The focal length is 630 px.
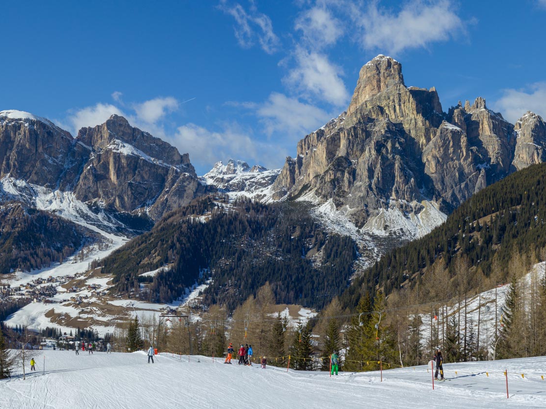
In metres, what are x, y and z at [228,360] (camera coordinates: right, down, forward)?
(-4.91, 16.97, 69.04)

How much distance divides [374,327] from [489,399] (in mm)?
38906

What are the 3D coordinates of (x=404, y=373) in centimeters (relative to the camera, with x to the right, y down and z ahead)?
(1080, 1409, 5449)

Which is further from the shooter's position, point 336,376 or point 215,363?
point 215,363

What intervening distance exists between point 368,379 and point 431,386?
7554mm

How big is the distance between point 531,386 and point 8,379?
5167cm

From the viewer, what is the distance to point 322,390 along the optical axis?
47780 mm

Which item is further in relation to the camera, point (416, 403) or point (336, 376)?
point (336, 376)

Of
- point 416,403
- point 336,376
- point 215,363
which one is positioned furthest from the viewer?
point 215,363

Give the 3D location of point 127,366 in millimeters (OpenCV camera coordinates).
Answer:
(-15495, 17278, 66047)

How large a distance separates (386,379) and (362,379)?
2.14 metres

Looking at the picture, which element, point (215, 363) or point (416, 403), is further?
point (215, 363)

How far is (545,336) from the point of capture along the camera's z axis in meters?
81.0

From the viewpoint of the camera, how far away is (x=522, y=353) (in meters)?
82.8

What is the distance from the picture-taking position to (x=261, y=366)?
66.8m

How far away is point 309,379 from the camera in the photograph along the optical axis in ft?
181

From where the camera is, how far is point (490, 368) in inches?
2106

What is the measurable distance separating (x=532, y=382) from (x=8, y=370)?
53.3 metres

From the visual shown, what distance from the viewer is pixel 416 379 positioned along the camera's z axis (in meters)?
50.3

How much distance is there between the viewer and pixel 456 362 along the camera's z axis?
66048 mm

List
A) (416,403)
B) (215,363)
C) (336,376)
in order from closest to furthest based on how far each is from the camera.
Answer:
(416,403) → (336,376) → (215,363)

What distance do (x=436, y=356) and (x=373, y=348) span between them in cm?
3140

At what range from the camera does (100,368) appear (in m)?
67.3
